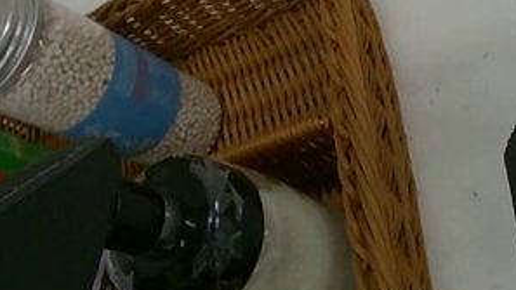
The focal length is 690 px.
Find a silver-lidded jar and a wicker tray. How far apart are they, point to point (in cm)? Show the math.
Silver-lidded jar: pixel (11, 51), depth: about 29.0 cm
Wicker tray: pixel (266, 18), depth: about 41.8 cm
Difference across the image: about 9.9 cm
Depth difference = 41.8 - 29.0 = 12.8 cm
Distance = sqrt(difference across the image^2 + depth difference^2) = sqrt(9.9^2 + 12.8^2) = 16.2 cm
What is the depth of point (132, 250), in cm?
23.0
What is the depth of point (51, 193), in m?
0.11
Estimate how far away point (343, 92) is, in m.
0.31
